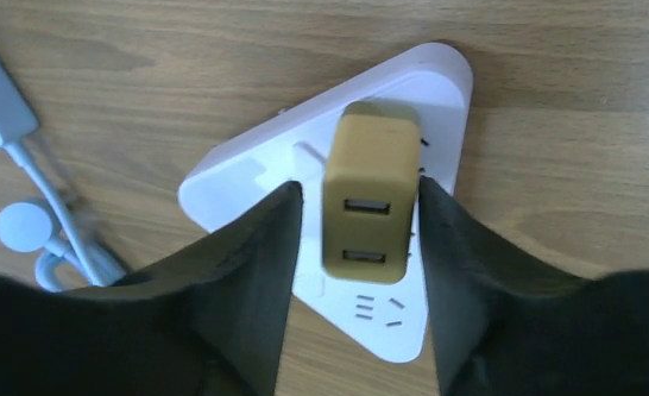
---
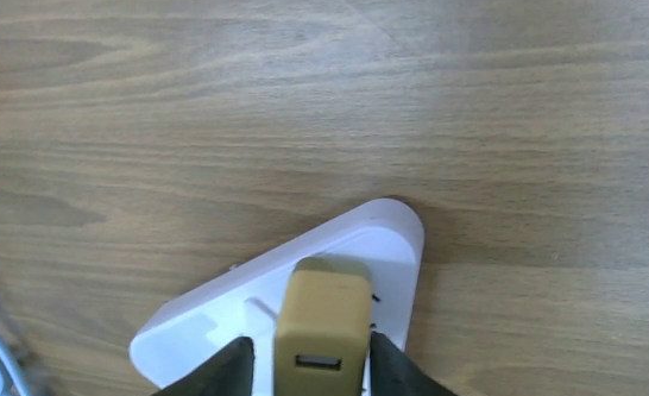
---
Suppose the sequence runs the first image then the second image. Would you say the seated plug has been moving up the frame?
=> no
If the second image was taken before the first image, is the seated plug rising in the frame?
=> yes
